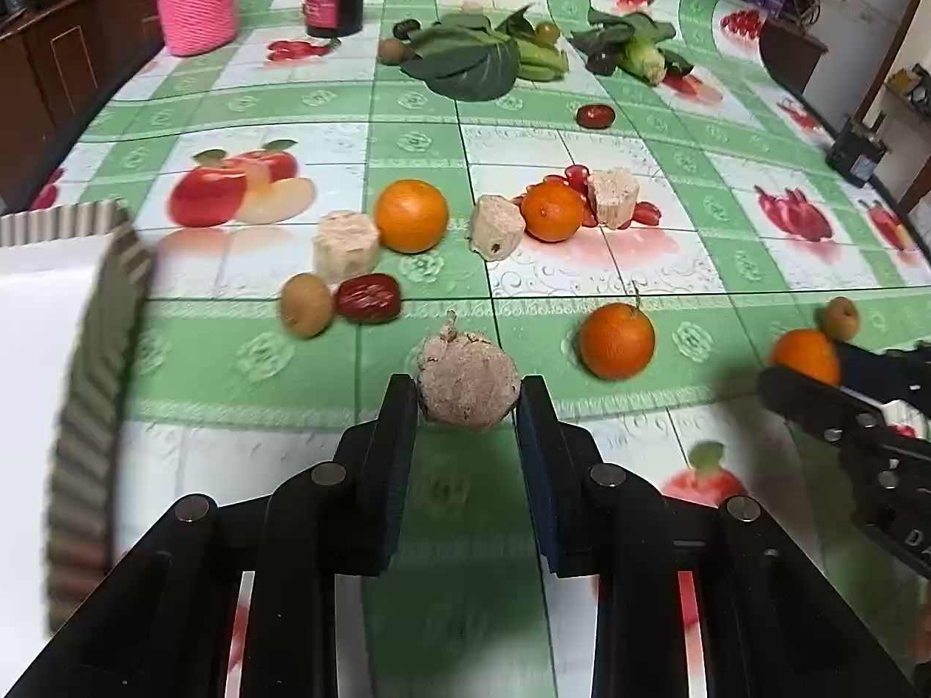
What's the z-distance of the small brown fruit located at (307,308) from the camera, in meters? 0.168 meters
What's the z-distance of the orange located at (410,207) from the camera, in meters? 0.197 meters
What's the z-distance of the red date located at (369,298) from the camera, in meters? 0.178 meters
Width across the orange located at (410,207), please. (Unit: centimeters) 3.3 centimeters
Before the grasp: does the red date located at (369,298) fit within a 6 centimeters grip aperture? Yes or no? Yes
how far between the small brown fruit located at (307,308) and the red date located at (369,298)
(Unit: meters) 0.025 meters
